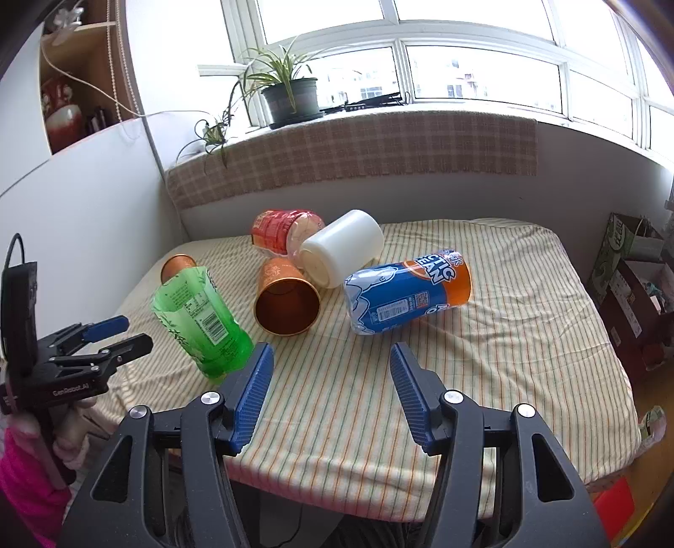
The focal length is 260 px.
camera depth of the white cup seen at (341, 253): 30.0 cm
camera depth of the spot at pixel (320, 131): 45.5 cm
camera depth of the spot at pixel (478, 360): 20.5 cm
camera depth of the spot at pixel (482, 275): 29.0 cm
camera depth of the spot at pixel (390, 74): 88.5 cm
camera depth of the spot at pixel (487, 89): 79.4 cm
